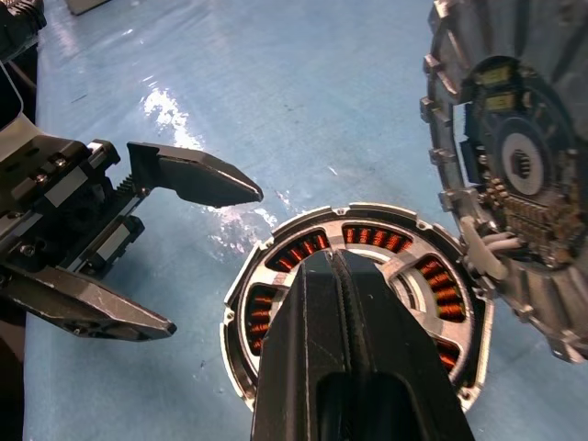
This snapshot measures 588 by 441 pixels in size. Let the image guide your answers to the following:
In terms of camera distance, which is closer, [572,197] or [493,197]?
[572,197]

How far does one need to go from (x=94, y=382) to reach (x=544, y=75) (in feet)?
0.686

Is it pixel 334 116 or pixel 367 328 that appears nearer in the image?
pixel 367 328

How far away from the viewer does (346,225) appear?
15.2 cm

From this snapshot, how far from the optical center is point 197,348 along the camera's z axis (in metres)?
0.173

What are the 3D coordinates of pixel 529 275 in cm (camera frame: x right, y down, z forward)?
(6.3, 1.4, 9.5)

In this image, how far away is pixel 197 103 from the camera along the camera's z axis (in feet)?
1.028

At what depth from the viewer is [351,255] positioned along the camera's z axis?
0.297ft

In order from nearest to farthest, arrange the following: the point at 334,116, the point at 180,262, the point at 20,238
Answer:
the point at 20,238 → the point at 180,262 → the point at 334,116

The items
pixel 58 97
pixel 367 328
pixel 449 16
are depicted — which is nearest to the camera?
pixel 367 328

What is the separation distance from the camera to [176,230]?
224 millimetres

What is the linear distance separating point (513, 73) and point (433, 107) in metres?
0.037

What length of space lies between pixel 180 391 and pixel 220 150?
167mm

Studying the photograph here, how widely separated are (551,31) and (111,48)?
506 millimetres

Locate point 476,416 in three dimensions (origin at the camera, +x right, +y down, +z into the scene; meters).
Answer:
(0.066, 0.070, 0.128)

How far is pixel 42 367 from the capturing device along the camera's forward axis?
0.187m

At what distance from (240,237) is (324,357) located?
6.11 inches

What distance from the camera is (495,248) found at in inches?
4.23

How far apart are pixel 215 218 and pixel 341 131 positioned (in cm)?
10.5

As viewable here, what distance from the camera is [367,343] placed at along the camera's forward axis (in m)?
0.064

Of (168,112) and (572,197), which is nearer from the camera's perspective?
(572,197)

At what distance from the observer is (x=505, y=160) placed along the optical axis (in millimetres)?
97

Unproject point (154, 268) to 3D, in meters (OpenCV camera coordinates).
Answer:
(-0.078, 0.027, 0.208)
